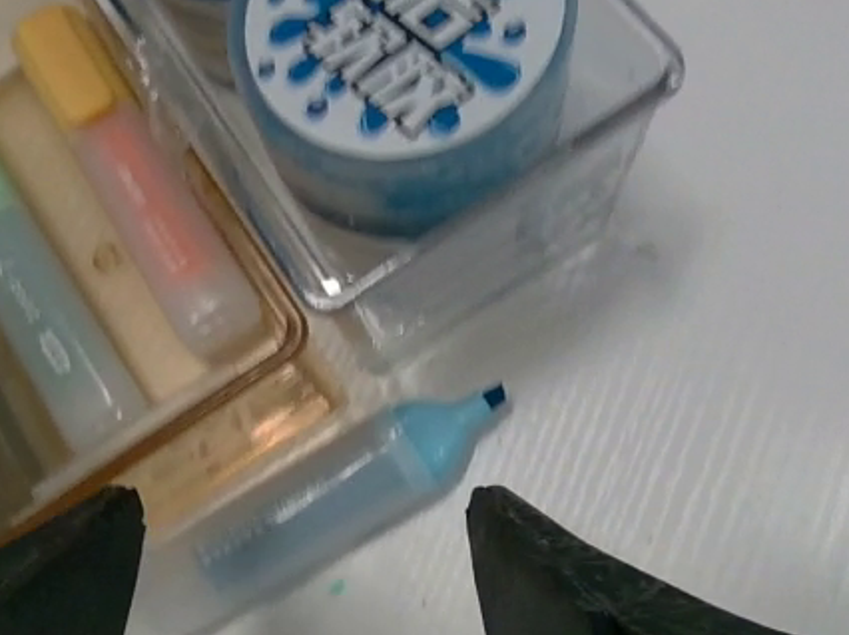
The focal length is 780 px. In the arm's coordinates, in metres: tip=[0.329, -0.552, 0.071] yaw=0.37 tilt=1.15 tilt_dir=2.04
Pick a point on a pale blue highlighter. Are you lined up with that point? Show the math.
Pale blue highlighter: pixel (405, 454)
Where the gripper would land, going straight down: (341, 524)
Offset right in the image ≈ 0.016 m
Offset up in the image ≈ 0.016 m
Image right, in the arm's axes = (cos(yaw), sin(yaw)) = (cos(0.37), sin(0.37)) = (0.932, 0.362)
Image up, in the arm's axes = (-sin(yaw), cos(yaw)) = (-0.362, 0.932)
Move = offset right × image right + offset up × image up = 0.016 × (0.932, 0.362) + 0.016 × (-0.362, 0.932) = (0.009, 0.021) m
Target = tip + move = (0.329, -0.552) + (0.009, 0.021) = (0.338, -0.531) m
Length of the move = √(0.009² + 0.021²) = 0.023 m
Lined up (within 0.02 m)? 0.023 ≥ 0.02, so no
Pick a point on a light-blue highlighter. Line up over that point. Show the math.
Light-blue highlighter: pixel (90, 393)
Where the gripper would land, going straight down: (341, 524)
Offset right in the image ≈ -0.061 m
Offset up in the image ≈ 0.032 m
Image right, in the arm's axes = (cos(yaw), sin(yaw)) = (cos(0.37), sin(0.37)) = (0.932, 0.362)
Image up, in the arm's axes = (-sin(yaw), cos(yaw)) = (-0.362, 0.932)
Move = offset right × image right + offset up × image up = -0.061 × (0.932, 0.362) + 0.032 × (-0.362, 0.932) = (-0.068, 0.008) m
Target = tip + move = (0.329, -0.552) + (-0.068, 0.008) = (0.261, -0.544) m
Length of the move = √((-0.068)² + 0.008²) = 0.068 m
Lined up before moving (within 0.02 m)? 0.068 ≥ 0.02, so no
